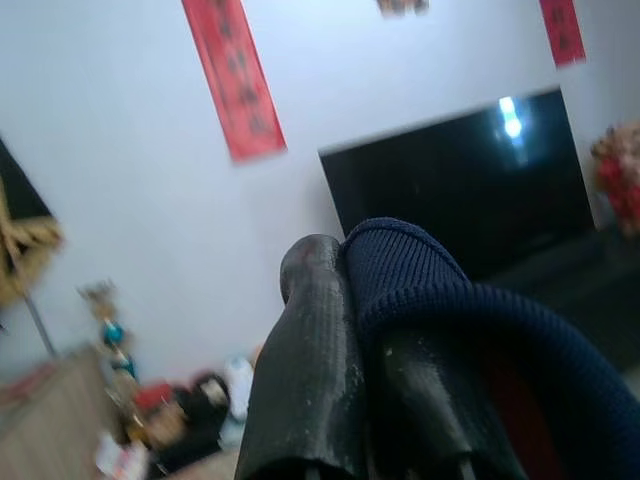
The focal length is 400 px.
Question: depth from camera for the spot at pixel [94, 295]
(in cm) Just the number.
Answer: 108.6

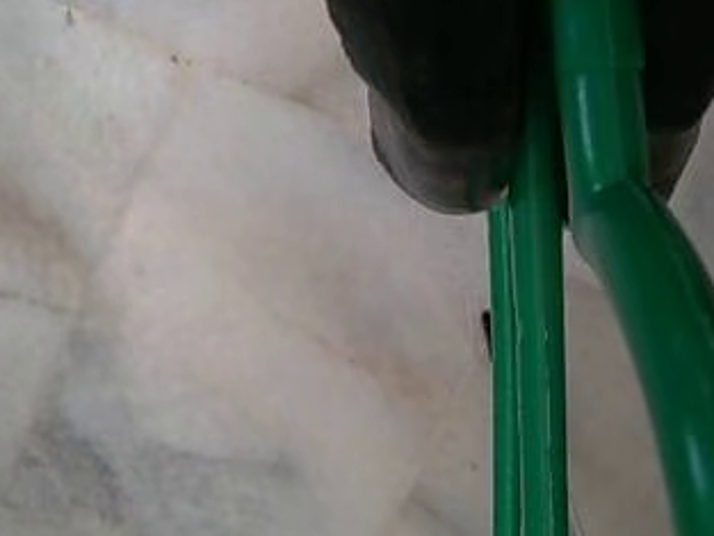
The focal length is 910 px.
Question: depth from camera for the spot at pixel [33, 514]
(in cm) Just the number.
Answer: 67.2

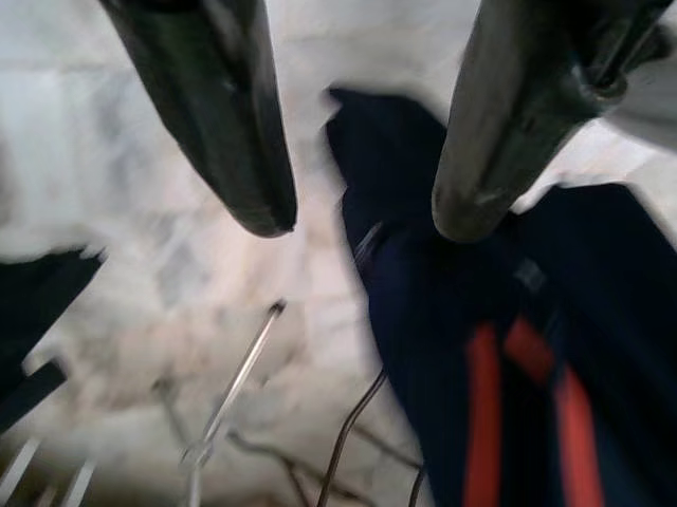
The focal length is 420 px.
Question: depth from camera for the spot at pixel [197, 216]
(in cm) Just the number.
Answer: 87.6

